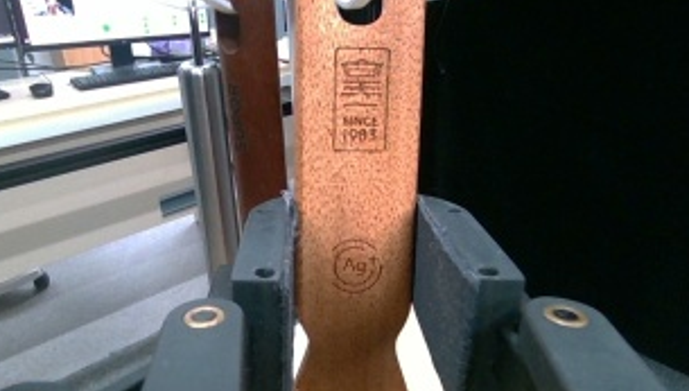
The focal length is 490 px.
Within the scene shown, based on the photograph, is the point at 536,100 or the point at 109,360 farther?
the point at 109,360

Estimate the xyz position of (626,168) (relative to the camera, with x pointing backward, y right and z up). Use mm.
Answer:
(-1135, 619, 59)

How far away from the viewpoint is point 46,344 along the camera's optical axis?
1.42 m

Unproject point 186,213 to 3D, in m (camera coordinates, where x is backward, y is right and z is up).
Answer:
(-1.517, -0.503, -0.057)

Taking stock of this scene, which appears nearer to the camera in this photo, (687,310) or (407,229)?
(407,229)

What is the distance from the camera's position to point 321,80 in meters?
0.10

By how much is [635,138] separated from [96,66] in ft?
5.15

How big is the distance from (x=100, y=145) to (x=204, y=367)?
3.456 feet

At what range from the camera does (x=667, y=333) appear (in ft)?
3.86

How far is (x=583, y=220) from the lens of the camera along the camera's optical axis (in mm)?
1253

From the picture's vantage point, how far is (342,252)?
0.10 m

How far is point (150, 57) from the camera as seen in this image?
5.568 ft

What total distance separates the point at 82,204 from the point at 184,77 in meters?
1.32

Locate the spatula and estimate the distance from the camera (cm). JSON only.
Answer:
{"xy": [355, 211], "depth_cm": 9.8}

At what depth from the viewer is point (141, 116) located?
1.28m

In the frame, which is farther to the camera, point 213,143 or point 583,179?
point 583,179

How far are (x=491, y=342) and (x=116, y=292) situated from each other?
5.960 ft

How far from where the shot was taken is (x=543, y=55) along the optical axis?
4.005 ft
